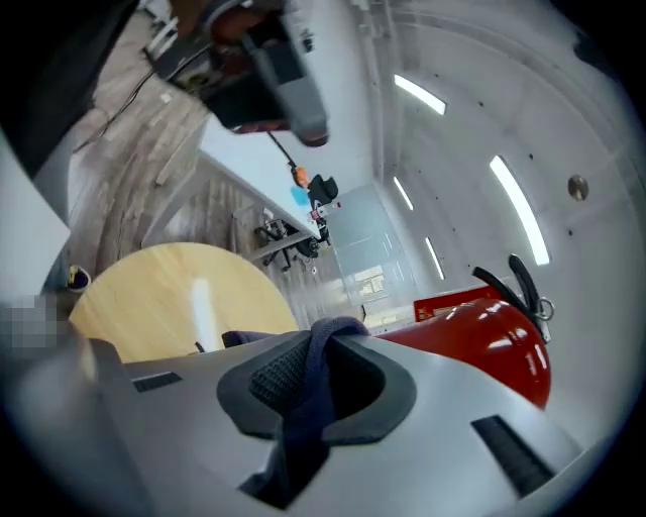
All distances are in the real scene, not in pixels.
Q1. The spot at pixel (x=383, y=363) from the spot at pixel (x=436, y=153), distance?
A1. It's about 188.3 inches.

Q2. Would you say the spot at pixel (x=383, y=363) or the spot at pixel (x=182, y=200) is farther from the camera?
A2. The farther one is the spot at pixel (x=182, y=200).

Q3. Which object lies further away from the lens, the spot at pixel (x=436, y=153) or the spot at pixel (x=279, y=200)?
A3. That would be the spot at pixel (x=436, y=153).

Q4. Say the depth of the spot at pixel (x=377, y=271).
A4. 194.2 inches, roughly.

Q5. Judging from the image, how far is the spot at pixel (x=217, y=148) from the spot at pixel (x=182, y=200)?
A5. About 9.7 inches apart.

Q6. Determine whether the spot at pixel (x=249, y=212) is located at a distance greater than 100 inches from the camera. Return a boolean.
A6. false

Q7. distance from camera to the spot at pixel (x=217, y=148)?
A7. I'd estimate 13.4 inches.

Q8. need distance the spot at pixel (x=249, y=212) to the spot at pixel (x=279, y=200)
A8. Roughly 49.2 inches in a straight line.

